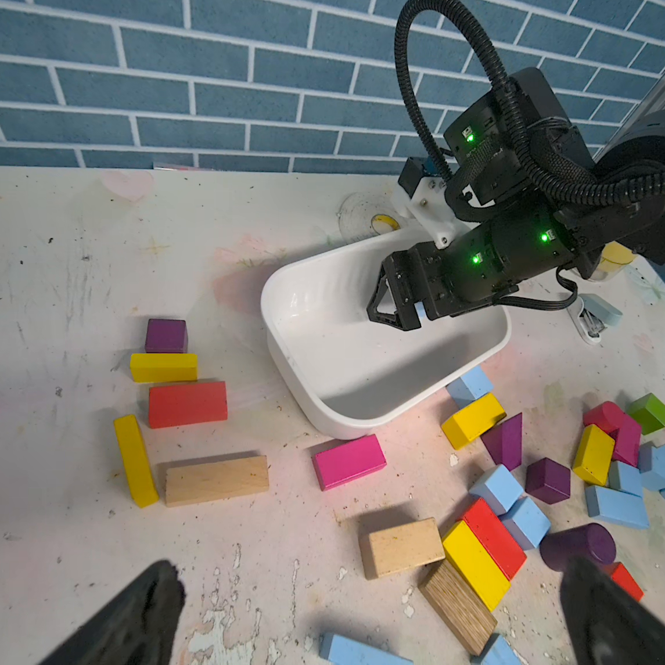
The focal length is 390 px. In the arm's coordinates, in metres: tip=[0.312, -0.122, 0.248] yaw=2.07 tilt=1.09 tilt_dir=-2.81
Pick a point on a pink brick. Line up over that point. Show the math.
Pink brick: pixel (352, 460)
Spot straight below the gripper: (270, 604)
Gap right in the picture: about 0.055 m
Gap up in the picture: about 0.099 m
Picture right, in the arm's axes = (cos(yaw), sin(yaw)) = (cos(2.07), sin(2.07)) = (-0.479, 0.878)
Picture up, in the arm's axes = (-sin(yaw), cos(yaw)) = (-0.878, -0.479)
Move = gap right * picture right + gap up * picture up = 0.055 * (-0.479, 0.878) + 0.099 * (-0.878, -0.479) = (-0.113, 0.001) m
Goal = tip + move = (0.312, -0.122) + (-0.113, 0.001) = (0.199, -0.121) m
Length of the move = sqrt((-0.113)^2 + 0.001^2) = 0.113 m
Lined up before the move (within 0.02 m)? 0.113 >= 0.02, so no
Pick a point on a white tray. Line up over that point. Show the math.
White tray: pixel (359, 370)
Spot straight below the gripper: (270, 604)
Gap right in the picture: about 0.064 m
Gap up in the picture: about 0.188 m
Picture right, in the arm's axes = (cos(yaw), sin(yaw)) = (cos(2.07), sin(2.07)) = (-0.479, 0.878)
Picture up, in the arm's axes = (-sin(yaw), cos(yaw)) = (-0.878, -0.479)
Move = gap right * picture right + gap up * picture up = 0.064 * (-0.479, 0.878) + 0.188 * (-0.878, -0.479) = (-0.196, -0.034) m
Goal = tip + move = (0.312, -0.122) + (-0.196, -0.034) = (0.116, -0.156) m
Length of the move = sqrt((-0.196)^2 + (-0.034)^2) = 0.199 m
Lined up before the move (within 0.02 m)? 0.199 >= 0.02, so no
